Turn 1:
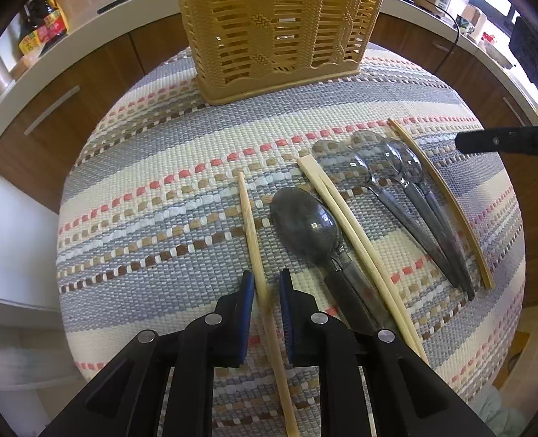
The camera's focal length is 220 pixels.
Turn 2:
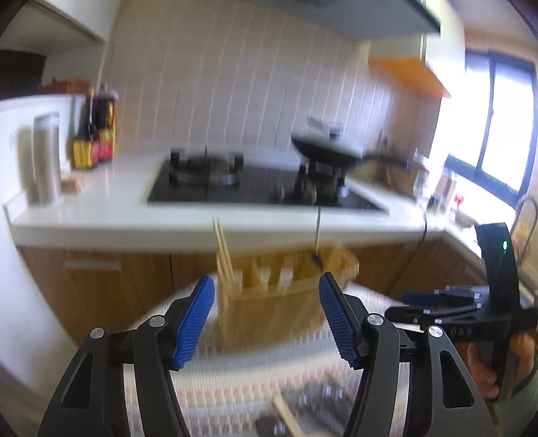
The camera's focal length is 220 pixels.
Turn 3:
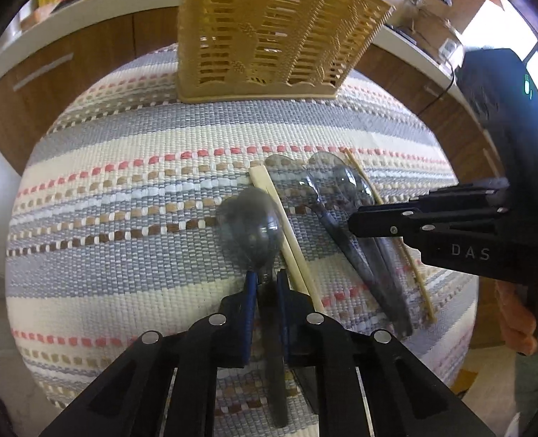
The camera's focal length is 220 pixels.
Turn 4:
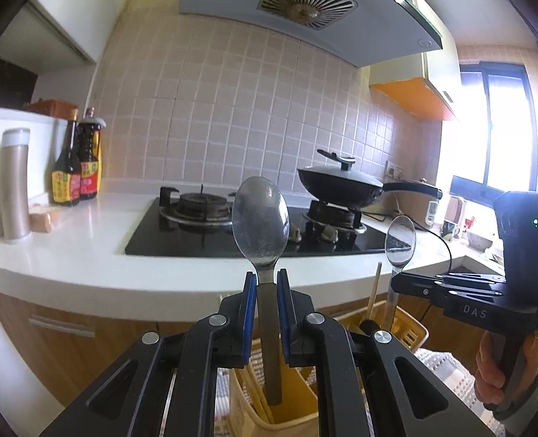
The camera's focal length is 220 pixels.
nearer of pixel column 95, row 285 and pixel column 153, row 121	Pixel column 95, row 285
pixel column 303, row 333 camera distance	7.2 cm
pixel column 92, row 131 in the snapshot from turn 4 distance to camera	46.6 cm
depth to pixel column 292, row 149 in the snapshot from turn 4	87.4 cm
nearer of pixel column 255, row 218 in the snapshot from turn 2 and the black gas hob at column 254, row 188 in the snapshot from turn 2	Pixel column 255, row 218 in the snapshot from turn 2
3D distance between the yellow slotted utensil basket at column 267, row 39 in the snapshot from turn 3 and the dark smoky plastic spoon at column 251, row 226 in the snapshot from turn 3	14.9 cm
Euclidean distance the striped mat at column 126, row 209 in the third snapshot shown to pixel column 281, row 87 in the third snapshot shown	17.8 cm
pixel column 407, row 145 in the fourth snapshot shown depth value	112.0 cm
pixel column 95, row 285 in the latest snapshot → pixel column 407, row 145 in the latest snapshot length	153.4 cm
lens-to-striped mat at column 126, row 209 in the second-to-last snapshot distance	12.6 cm
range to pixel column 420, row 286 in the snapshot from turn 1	12.7 cm
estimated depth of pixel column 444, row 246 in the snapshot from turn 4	66.4 cm
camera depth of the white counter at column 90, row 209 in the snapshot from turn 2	32.8 cm
